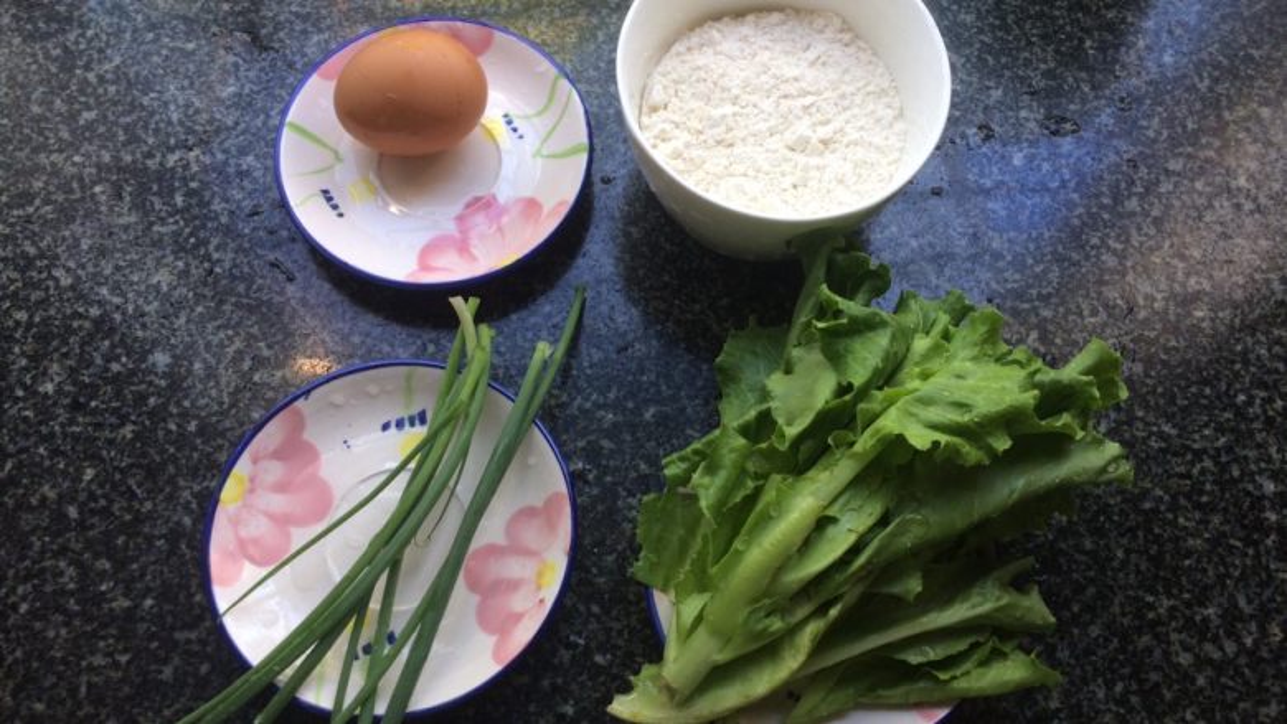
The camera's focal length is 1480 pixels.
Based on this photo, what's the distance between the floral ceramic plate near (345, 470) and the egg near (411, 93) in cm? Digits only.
14.3
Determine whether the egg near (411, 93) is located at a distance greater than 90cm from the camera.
nope
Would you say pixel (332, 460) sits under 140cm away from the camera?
yep
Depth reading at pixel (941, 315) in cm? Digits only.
51.0
